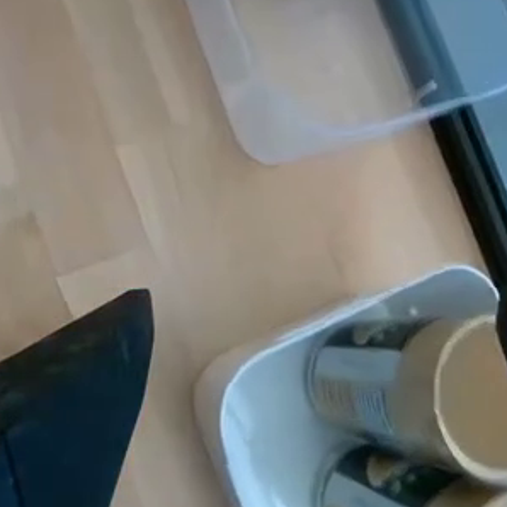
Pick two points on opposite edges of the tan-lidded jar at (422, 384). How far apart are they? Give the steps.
True size ≈ 5.2 cm
Opposite edges: (420, 319), (426, 460)
Apparent size = √((426 - 420)² + (460 - 319)²) = 141 px
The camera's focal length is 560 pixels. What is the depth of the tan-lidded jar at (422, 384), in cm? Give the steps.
Depth = focal length · true size / apparent size = 560 · 5.2 / 141 = 20.7 cm
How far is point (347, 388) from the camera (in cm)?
24.4
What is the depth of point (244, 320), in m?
0.289
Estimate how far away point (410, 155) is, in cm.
34.5
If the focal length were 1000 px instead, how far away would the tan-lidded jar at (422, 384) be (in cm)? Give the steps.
Depth = focal length · true size / apparent size = 1000 · 5.2 / 141 = 36.9 cm
